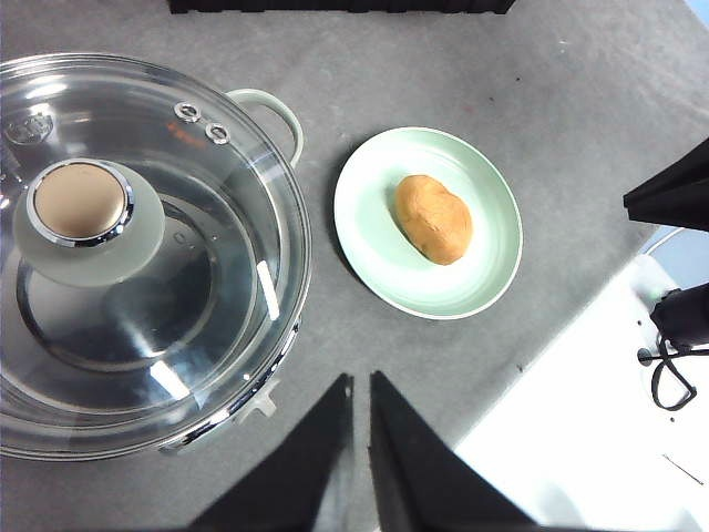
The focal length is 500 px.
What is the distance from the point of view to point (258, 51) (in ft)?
1.709

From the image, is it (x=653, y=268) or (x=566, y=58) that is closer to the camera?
(x=653, y=268)

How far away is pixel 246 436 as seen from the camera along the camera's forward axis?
41.3 centimetres

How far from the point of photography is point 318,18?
55.7 cm

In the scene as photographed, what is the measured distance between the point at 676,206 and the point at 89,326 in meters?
0.399

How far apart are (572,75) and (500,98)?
12.3 centimetres

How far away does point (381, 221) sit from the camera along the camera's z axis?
508mm

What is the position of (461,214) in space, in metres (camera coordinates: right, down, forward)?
(0.090, -0.049, 0.487)

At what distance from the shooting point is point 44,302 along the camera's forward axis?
14.41 inches

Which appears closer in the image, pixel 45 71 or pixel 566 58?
pixel 45 71

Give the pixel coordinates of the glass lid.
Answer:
[133, 256]

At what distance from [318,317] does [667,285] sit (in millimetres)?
420

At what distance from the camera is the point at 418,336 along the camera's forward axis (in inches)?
19.09

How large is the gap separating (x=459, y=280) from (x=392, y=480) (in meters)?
0.437

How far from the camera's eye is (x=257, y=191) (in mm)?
359

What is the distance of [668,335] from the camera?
0.567m

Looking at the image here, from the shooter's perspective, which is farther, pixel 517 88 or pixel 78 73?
pixel 517 88

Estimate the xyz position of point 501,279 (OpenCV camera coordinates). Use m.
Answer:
(0.134, 0.015, 0.510)
